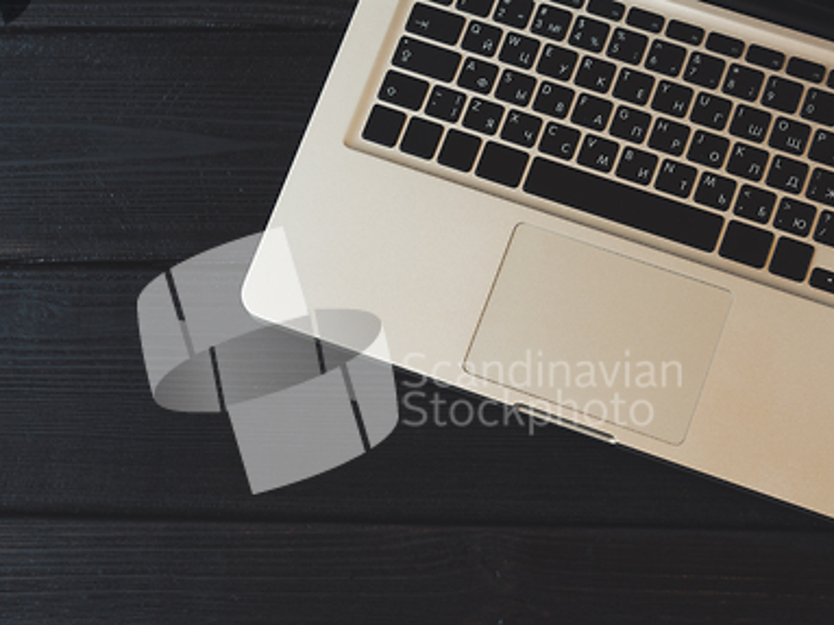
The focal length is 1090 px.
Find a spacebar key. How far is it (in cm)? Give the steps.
Position in the image: (623, 205)
Opposite edges: (528, 175), (719, 236)
Span in pixels = √((719 - 528)² + (236 - 175)²) = 201 px
Real span ≈ 9.2 cm
Depth = focal length · real span / span in pixels = 1090 · 9.2 / 201 = 49.9 cm
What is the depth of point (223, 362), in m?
0.530
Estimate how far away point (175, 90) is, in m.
0.564
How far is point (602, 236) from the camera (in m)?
0.499
